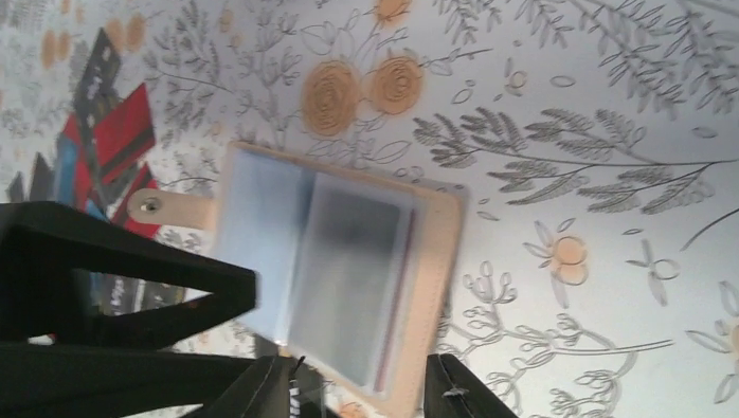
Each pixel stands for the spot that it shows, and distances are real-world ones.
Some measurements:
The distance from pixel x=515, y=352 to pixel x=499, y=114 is 93 mm.
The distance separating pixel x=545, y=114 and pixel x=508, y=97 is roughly 16 mm.
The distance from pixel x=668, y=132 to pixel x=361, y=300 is 141 mm.
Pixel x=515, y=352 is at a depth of 177 mm.
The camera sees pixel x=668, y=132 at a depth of 149 mm.
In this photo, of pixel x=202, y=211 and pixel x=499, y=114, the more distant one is pixel x=202, y=211.
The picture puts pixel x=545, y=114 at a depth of 171 mm.
